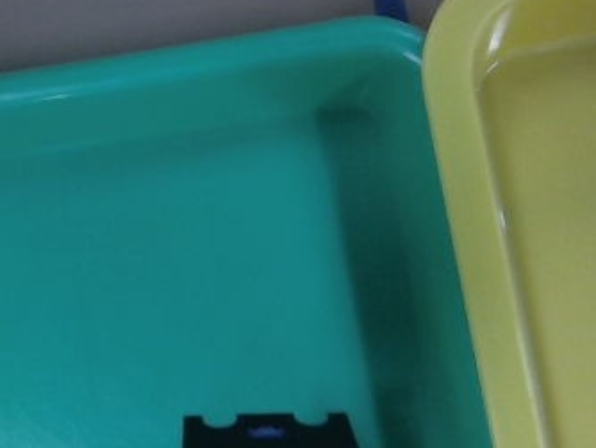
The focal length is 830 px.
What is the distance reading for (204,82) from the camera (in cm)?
24.9

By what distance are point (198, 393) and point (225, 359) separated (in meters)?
0.014

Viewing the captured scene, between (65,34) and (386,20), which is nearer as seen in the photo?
(386,20)

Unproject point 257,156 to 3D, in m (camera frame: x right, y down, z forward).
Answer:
(-0.013, -0.022, 0.269)

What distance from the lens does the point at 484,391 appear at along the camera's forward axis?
9.38 inches

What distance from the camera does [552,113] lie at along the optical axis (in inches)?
10.94

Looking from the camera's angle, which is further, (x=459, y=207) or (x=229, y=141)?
(x=229, y=141)

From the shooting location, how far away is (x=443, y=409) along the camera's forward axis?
0.263m

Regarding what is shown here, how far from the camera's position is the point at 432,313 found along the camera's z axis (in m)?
0.264

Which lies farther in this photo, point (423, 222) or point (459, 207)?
point (423, 222)

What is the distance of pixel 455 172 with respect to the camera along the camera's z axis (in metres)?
0.243

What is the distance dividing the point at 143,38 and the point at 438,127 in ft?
0.334

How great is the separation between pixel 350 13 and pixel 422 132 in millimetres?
53

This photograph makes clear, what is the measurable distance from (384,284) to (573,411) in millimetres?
71

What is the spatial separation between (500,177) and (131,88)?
4.71 inches

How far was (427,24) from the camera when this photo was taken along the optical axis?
0.282 m

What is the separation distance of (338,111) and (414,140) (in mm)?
28

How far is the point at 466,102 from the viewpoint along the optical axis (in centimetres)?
24.5

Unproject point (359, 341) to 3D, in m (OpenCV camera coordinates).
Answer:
(0.019, 0.038, 0.266)

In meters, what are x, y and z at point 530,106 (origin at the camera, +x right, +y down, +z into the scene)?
(0.074, -0.037, 0.277)

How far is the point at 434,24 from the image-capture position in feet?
0.811
